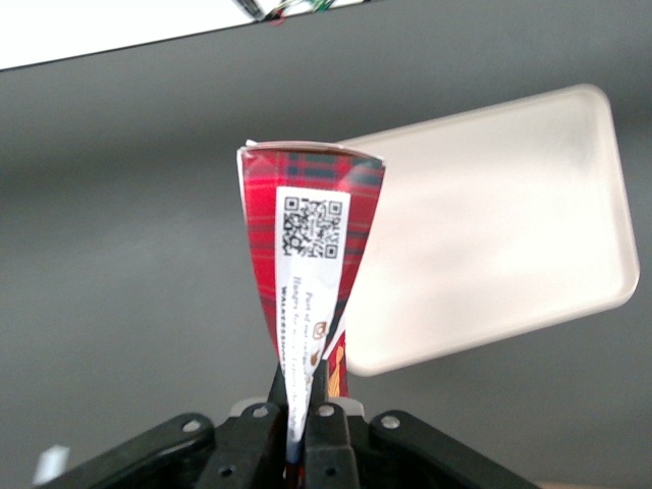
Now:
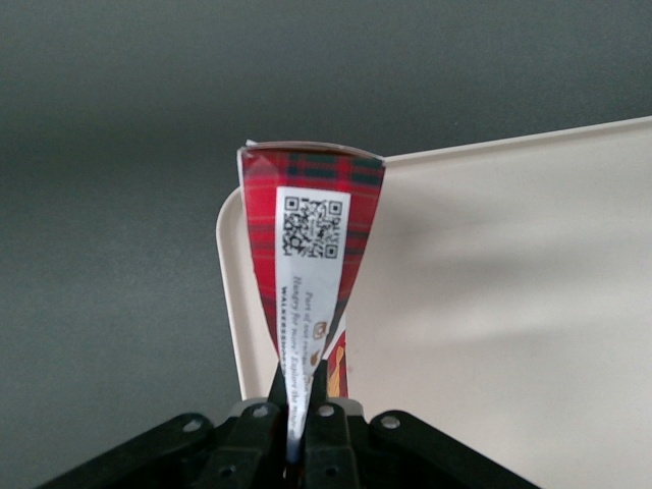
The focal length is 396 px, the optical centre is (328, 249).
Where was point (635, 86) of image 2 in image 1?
[513, 85]
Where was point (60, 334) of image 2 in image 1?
[209, 247]
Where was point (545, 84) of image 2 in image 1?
[467, 86]
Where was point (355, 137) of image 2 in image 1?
[367, 122]
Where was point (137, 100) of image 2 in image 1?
[241, 108]
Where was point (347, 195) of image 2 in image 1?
moved
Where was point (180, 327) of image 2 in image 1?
hidden
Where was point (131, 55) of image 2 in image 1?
[235, 82]
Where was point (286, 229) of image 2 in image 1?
moved
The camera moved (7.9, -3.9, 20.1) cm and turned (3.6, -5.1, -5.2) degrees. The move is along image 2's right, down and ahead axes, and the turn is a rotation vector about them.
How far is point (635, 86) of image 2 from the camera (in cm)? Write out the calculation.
Match in image 1: (513, 85)
Lens distortion: small
Corrected for the turn = (513, 85) rotated by (-3.6, 5.1, 5.2) degrees = (567, 126)
Parallax in x = 567 − 635 = -68 px
Pixels from centre = 567 − 328 = 239 px
Depth = (focal length × move right − pixels from centre × move ahead) ÷ parallax = (396 × 7.9 − 239 × 20.1) ÷ (-68) = (3128.4 − 4803.9) ÷ (-68) = -1675.5 ÷ (-68) = 24.6 cm
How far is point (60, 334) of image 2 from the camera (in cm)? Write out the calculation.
Match in image 1: (209, 247)
Lens distortion: small
Corrected for the turn = (209, 247) rotated by (-3.6, 5.1, 5.2) degrees = (246, 263)
Parallax in x = 246 − 60 = 186 px
Pixels from centre = 246 − 328 = -82 px
Depth = (focal length × move right − pixels from centre × move ahead) ÷ parallax = (396 × 7.9 − (-82) × 20.1) ÷ 186 = (3128.4 − (-1648.2)) ÷ 186 = 4776.6 ÷ 186 = 25.7 cm
